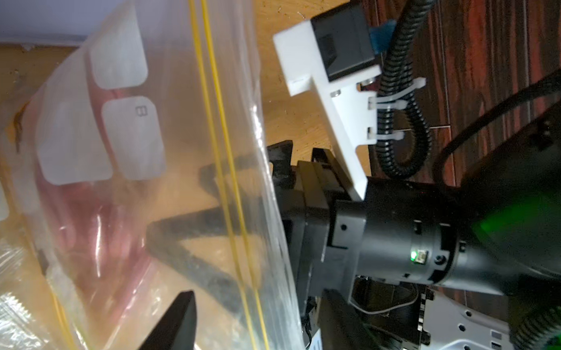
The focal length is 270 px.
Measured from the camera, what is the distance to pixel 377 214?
0.497 ft

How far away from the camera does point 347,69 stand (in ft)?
0.428

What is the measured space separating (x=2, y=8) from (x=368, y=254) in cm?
27.1

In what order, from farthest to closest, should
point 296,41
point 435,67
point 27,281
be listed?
point 435,67 > point 27,281 > point 296,41

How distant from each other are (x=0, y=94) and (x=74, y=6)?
0.081 m

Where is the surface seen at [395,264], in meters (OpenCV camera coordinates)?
(0.059, 0.043, 0.153)

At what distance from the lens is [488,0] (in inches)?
18.58

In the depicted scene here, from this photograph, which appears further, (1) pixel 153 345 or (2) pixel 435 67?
(2) pixel 435 67

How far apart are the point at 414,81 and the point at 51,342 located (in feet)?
0.904

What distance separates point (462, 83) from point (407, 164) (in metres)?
0.471

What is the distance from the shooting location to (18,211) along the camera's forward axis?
15.7cm

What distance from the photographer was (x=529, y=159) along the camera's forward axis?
0.119 m

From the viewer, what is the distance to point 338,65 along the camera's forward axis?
0.424 ft

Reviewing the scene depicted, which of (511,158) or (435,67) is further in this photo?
(435,67)

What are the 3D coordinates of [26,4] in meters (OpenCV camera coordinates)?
(-0.177, -0.112, 0.162)

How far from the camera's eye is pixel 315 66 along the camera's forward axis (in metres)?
0.128

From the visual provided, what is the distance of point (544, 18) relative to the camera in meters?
0.443

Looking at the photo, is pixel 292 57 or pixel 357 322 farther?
pixel 292 57

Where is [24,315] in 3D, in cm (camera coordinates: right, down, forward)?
(-16.5, 8.5, 16.4)

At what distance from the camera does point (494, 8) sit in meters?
0.471

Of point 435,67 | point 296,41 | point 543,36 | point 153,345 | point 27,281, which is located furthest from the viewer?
point 435,67

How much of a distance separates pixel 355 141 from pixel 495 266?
3.50 inches

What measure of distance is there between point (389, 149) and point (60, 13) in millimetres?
247
